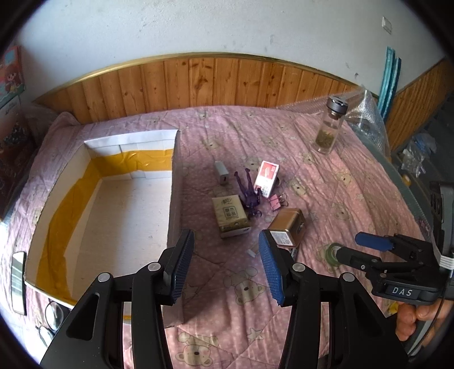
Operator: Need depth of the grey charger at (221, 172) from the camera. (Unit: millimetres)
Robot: Approx. 366 millimetres
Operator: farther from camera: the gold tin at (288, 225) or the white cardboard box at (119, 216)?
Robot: The white cardboard box
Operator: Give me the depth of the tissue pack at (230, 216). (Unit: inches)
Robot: Approx. 11.8 inches
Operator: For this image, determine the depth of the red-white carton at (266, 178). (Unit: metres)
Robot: Approx. 0.349 metres
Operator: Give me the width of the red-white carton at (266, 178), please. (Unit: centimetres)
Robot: Approx. 4.0 centimetres
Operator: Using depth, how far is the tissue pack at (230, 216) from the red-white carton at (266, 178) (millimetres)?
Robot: Approx. 112 millimetres
